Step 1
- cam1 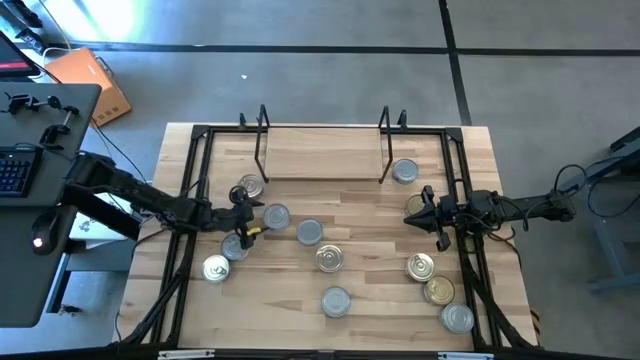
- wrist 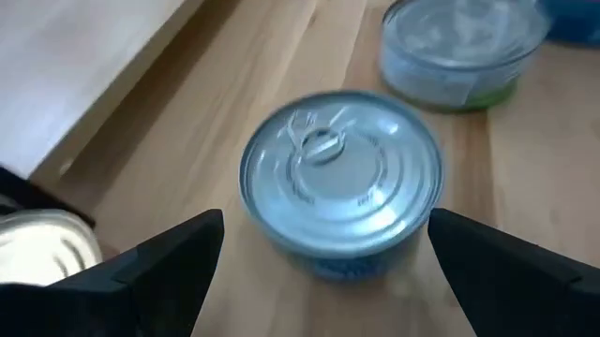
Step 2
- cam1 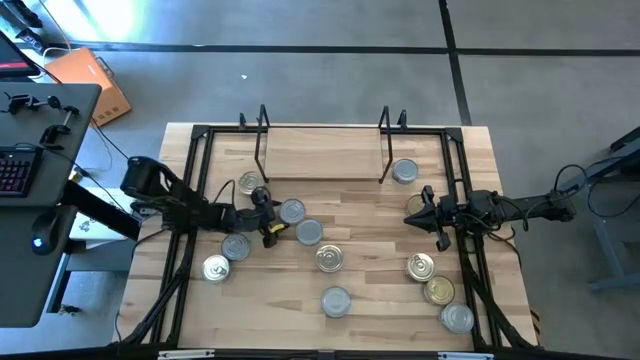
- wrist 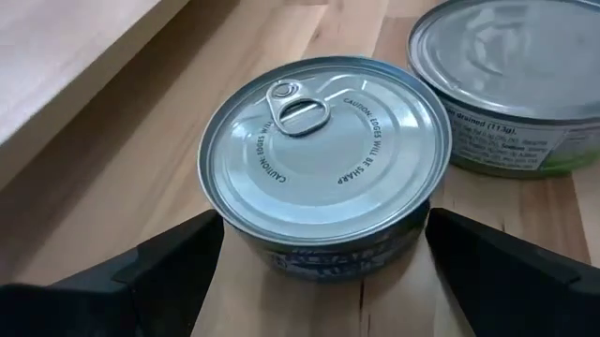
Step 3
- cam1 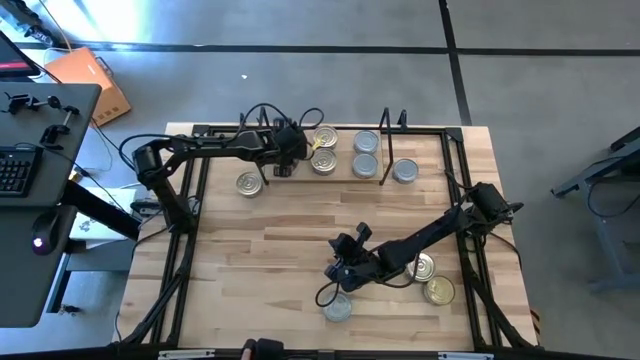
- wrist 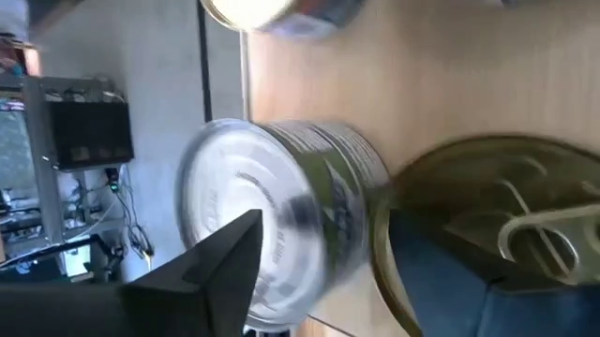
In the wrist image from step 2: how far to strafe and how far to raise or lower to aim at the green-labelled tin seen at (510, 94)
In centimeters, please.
The alignment correction needed for the green-labelled tin seen at (510, 94) in the gripper frame is 6.0cm right and 4.5cm up.
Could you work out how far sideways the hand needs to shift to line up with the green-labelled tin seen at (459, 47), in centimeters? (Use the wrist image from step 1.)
Measured left/right from the fingertips, the green-labelled tin seen at (459, 47) sits 7.6cm right.
